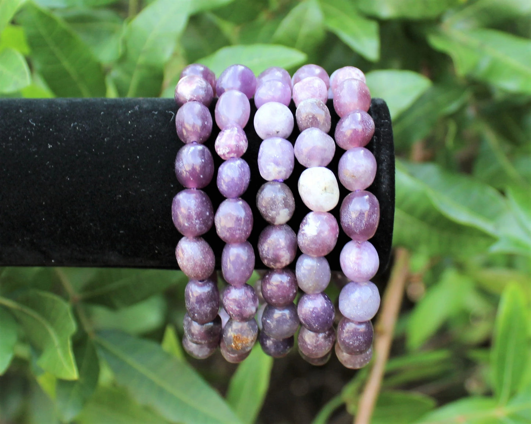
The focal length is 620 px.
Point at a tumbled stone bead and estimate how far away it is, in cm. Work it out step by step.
Pixel: (359, 215)
Endpoints: (358, 241), (361, 190)
Span in pixels = √((361 − 358)² + (241 − 190)²) = 51 px
Physical span ≈ 1.2 cm
Distance = focal length × physical span ÷ span in pixels = 620 × 1.2 ÷ 51 = 14.6 cm
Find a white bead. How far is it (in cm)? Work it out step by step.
Pixel: (318, 189)
Endpoints: (309, 168), (328, 210)
Span in pixels = √((328 − 309)² + (210 − 168)²) = 46 px
Physical span ≈ 1.1 cm
Distance = focal length × physical span ÷ span in pixels = 620 × 1.1 ÷ 46 = 14.8 cm
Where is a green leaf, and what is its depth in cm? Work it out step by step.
Pixel: (254, 58)
Endpoints: (197, 61), (306, 55)
Span in pixels = √((306 − 197)² + (61 − 55)²) = 109 px
Physical span ≈ 3.2 cm
Distance = focal length × physical span ÷ span in pixels = 620 × 3.2 ÷ 109 = 18.2 cm
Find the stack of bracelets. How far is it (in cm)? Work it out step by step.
Pixel: (277, 212)
Endpoints: (269, 68), (284, 354)
Span in pixels = √((284 − 269)² + (354 − 68)²) = 286 px
Physical span ≈ 7.0 cm
Distance = focal length × physical span ÷ span in pixels = 620 × 7.0 ÷ 286 = 15.2 cm
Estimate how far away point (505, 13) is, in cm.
21.8
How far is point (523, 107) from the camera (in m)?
0.242
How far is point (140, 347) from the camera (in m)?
0.202
